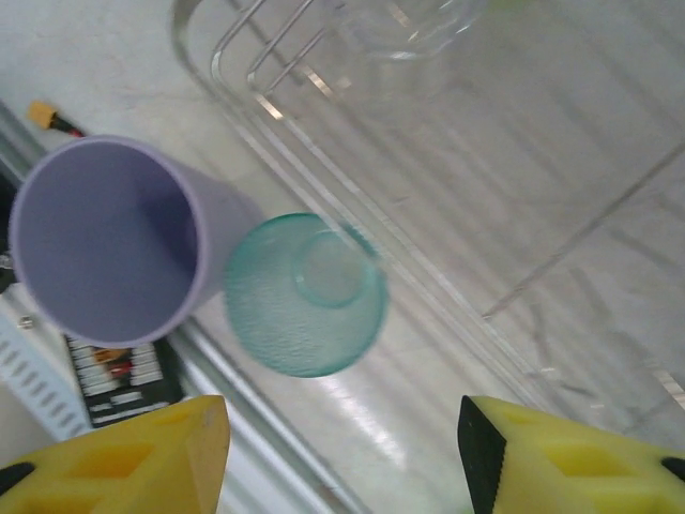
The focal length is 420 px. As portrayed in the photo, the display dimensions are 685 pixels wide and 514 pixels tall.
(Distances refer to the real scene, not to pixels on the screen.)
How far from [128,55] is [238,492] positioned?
1.069 feet

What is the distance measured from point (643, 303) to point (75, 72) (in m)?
0.42

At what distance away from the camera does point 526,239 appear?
271mm

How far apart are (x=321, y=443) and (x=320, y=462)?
0.047 feet

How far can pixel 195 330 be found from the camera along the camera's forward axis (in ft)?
1.00

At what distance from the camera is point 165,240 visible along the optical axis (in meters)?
0.27

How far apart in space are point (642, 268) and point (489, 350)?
108 mm

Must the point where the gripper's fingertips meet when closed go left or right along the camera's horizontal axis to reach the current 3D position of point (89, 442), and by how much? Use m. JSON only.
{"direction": "left", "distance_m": 0.043}

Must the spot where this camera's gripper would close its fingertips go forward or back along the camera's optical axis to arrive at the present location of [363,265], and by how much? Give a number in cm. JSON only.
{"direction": "forward", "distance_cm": 9.4}

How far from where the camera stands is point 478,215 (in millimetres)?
273

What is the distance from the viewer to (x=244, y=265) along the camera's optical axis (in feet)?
0.64

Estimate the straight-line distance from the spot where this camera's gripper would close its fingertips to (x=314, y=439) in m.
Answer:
0.23

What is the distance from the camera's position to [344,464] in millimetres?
302

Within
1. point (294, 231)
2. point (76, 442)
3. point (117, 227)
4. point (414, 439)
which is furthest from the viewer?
point (414, 439)

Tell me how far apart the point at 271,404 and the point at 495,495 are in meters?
0.25

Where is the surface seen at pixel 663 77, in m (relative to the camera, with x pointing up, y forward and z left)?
(0.109, 0.252, -0.197)

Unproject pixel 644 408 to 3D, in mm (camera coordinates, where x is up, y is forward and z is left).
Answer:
(-98, 273, -201)

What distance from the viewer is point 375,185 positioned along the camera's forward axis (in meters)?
0.28

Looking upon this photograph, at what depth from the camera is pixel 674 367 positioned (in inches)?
10.55

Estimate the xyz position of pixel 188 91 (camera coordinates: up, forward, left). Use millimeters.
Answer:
(115, 288, 102)

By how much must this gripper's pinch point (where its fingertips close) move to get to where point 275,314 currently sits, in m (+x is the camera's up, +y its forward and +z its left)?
(0.009, 0.101, 0.030)

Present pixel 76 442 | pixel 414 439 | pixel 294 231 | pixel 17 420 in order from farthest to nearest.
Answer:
pixel 17 420 → pixel 414 439 → pixel 294 231 → pixel 76 442

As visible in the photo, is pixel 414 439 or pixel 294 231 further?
pixel 414 439

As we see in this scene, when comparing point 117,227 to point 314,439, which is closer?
point 117,227

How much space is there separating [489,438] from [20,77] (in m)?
0.38

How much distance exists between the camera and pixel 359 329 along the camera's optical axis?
19.0 centimetres

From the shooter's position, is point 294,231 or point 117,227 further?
point 117,227
